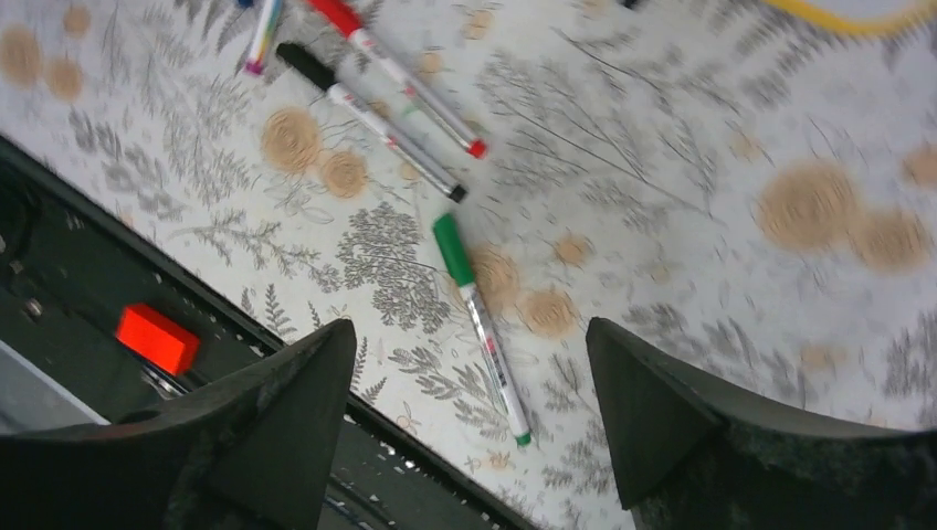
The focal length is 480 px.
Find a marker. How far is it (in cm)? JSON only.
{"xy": [443, 226], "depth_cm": 27.0}
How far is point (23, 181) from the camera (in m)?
0.338
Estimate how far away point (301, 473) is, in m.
0.104
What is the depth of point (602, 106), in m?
0.254
